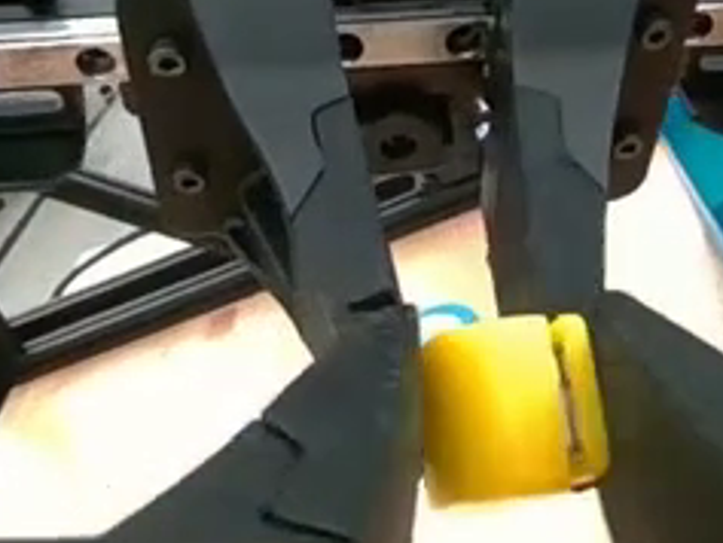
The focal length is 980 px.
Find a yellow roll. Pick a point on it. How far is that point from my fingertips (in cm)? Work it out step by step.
Where the fingertips would meet: pixel (498, 331), depth: about 10.9 cm
Yellow roll: pixel (517, 443), depth: about 9.3 cm
Forward = object depth - fingertip depth = 9.3 - 10.9 = -1.6 cm
Right of the fingertips: about 0.0 cm
Down from the fingertips: about 0.8 cm
Total distance = sqrt(forward^2 + right^2 + down^2) = sqrt((-1.6)^2 + 0.0^2 + 0.8^2) = 1.8 cm
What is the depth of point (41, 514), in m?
0.489
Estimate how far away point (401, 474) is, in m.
0.076
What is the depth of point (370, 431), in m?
0.071
